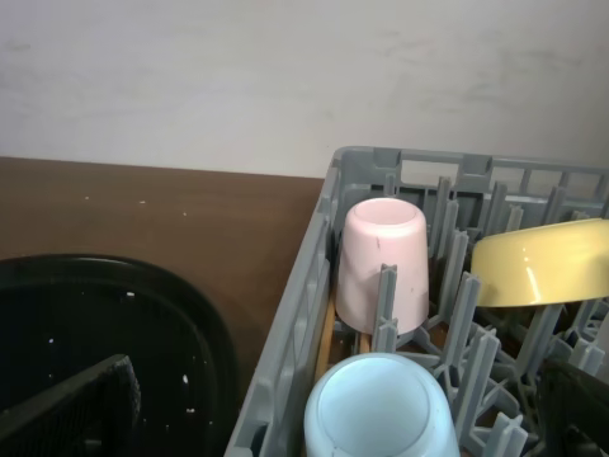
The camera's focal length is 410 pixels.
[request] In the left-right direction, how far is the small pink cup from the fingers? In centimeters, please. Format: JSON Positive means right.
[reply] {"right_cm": 3}
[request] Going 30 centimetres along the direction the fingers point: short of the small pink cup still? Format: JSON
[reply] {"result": false}
